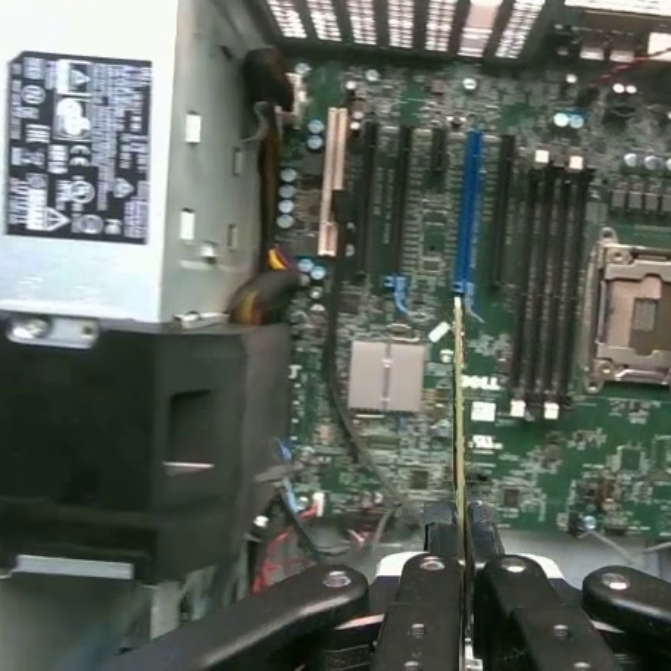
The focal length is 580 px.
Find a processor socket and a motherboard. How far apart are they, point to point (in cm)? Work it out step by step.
Processor socket: pixel (646, 318), depth ≈ 36.1 cm
Motherboard: pixel (424, 449), depth ≈ 36.4 cm
Gap in the image plane ≈ 16.1 cm
Depth gap = 36.4 - 36.1 = 0.3 cm
Total distance = √(gap in the image plane² + depth gap²) = √(16.1² + 0.3²) = 16.1 cm
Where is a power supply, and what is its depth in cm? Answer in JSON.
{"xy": [86, 140], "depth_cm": 20.4}
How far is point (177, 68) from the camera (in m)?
0.209
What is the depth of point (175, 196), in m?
0.218
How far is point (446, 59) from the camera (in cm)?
34.8
